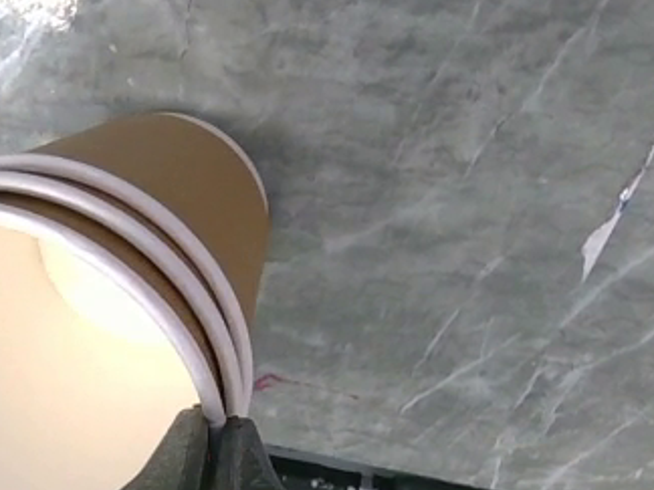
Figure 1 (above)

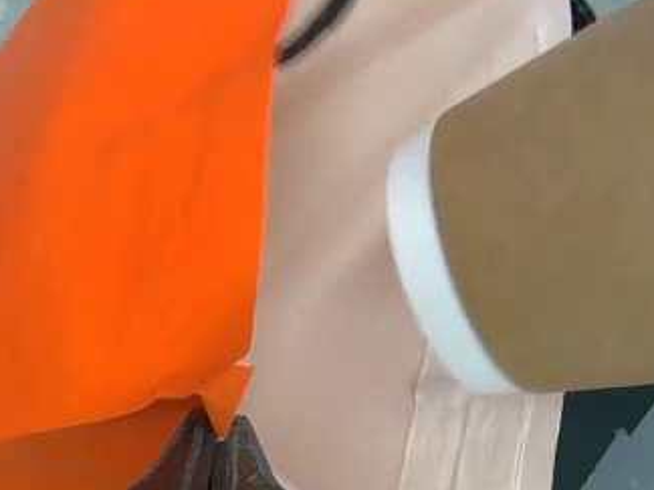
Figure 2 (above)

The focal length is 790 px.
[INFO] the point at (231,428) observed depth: 130 millimeters.
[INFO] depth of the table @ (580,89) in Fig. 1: 245 millimeters.
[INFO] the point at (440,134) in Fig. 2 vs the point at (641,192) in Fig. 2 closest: The point at (641,192) in Fig. 2.
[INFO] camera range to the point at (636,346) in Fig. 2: 142 millimeters.
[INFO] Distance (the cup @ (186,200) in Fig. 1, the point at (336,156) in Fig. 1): 94 millimeters.
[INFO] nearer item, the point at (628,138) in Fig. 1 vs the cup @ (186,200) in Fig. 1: The cup @ (186,200) in Fig. 1.
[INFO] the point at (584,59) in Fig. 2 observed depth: 143 millimeters.
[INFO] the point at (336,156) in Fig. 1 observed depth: 252 millimeters.
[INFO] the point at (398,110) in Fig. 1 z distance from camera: 246 millimeters.
